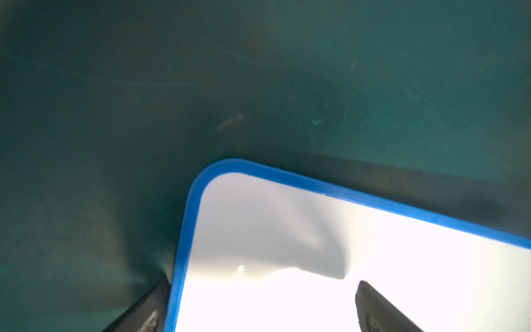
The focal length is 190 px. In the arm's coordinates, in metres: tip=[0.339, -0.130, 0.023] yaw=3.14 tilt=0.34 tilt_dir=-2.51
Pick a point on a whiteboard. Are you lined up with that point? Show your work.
Whiteboard: at (284, 238)
Going straight down, the gripper lands at: (262, 281)
Offset right in the image ≈ 0.012 m
Offset up in the image ≈ 0.021 m
Image right, in the arm's axes = (cos(yaw), sin(yaw)) = (cos(3.14), sin(3.14)) = (-1.000, 0.002)
Image up, in the arm's axes = (-sin(yaw), cos(yaw)) = (-0.002, -1.000)
Move = offset right · image right + offset up · image up = 0.012 · (-1.000, 0.002) + 0.021 · (-0.002, -1.000) = (-0.012, -0.021) m
Goal = tip + move = (0.339, -0.130) + (-0.012, -0.021) = (0.327, -0.151) m
Distance to move = √((-0.012)² + (-0.021)²) = 0.024 m
Lined up (within 0.02 m)? 0.024 ≥ 0.02, so no
